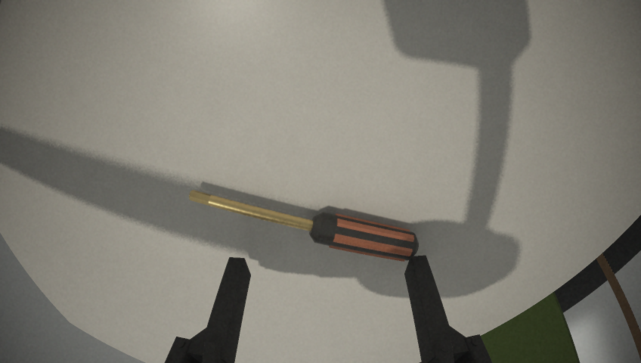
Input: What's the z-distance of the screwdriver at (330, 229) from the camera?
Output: roughly 11.8 cm
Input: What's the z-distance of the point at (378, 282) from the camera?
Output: roughly 16.6 cm
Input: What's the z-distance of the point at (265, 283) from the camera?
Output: roughly 17.4 cm
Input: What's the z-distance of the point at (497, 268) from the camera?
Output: roughly 15.6 cm
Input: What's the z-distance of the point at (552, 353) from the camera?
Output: roughly 77.5 cm
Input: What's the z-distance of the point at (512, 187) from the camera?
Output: roughly 11.3 cm
